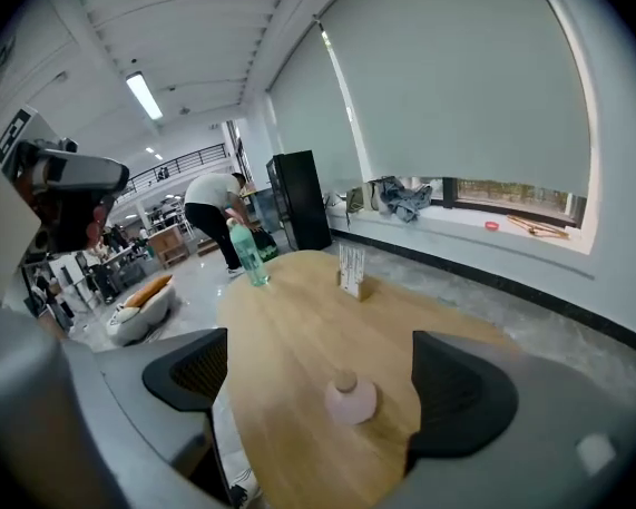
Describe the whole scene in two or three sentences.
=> A wide-angle view shows a light wooden table in a bright indoor space, with gripper jaws reaching over it from the near edge. A green bottle, a pale pink object with a tan top and a small upright white item stand on the table. Behind it, a person in a white top and dark trousers bends over near a tall black cabinet-like unit, and large windows with grey blinds line the right side.
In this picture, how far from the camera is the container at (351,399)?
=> ~0.6 ft
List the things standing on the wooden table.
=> Green bottle, upright white item, pale pink object with a tan top
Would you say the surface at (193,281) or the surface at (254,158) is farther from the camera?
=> The surface at (254,158)
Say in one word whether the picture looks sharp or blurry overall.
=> Blurry
